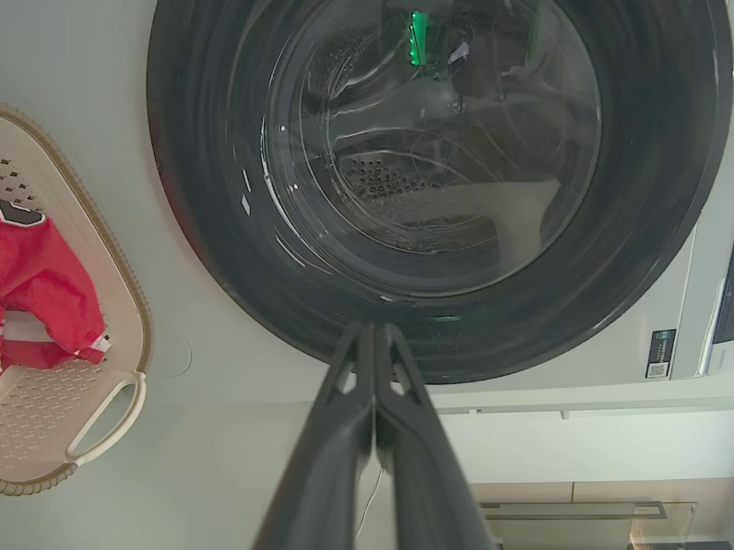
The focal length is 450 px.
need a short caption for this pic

Gripper facing a front-load washer

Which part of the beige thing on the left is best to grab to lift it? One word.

Handle

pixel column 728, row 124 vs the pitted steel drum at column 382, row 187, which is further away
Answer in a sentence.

Between pixel column 728, row 124 and the pitted steel drum at column 382, row 187, the greater distance from the camera belongs to the pitted steel drum at column 382, row 187.

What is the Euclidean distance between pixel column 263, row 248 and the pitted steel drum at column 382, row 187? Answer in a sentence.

A straight line from pixel column 263, row 248 to the pitted steel drum at column 382, row 187 would be 5 inches long.

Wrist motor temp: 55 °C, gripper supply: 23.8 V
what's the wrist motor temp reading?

55 °C

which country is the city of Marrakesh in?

Marrakesh is in Morocco.

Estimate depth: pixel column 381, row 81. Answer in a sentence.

The estimated depth of pixel column 381, row 81 from the camera is 16 inches.

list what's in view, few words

Washing machine, laundry basket, red clothing, gripper

